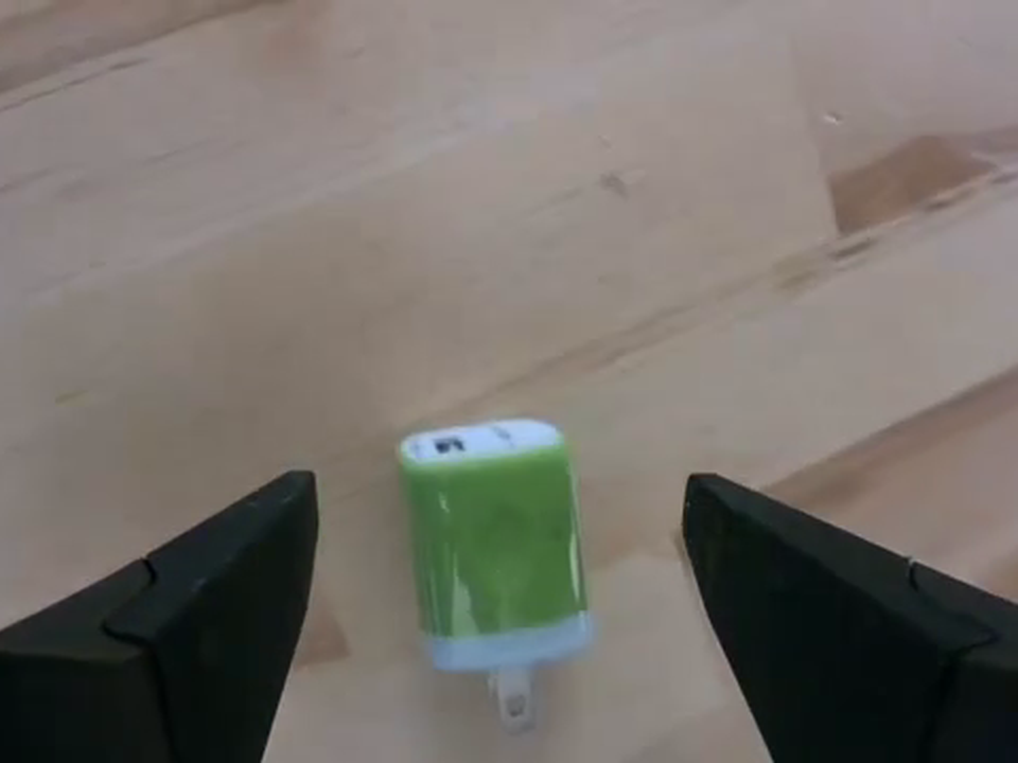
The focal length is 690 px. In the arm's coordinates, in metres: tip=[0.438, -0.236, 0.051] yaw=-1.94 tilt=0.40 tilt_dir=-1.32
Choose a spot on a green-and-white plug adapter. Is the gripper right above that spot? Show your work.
Green-and-white plug adapter: pixel (490, 539)
Going straight down, the gripper lands at: (496, 507)
Offset right in the image ≈ -0.002 m
Offset up in the image ≈ -0.004 m
Image right, in the arm's axes = (cos(yaw), sin(yaw)) = (cos(-1.94), sin(-1.94)) = (-0.361, -0.933)
Image up, in the arm's axes = (-sin(yaw), cos(yaw)) = (0.933, -0.361)
Move = offset right · image right + offset up · image up = -0.002 · (-0.361, -0.933) + (-0.004) · (0.933, -0.361) = (-0.003, 0.003) m
Goal = tip + move = (0.438, -0.236) + (-0.003, 0.003) = (0.435, -0.233) m
Length of the move = √((-0.003)² + 0.003²) = 0.004 m
Lined up (within 0.02 m)? 0.004 < 0.02, so yes
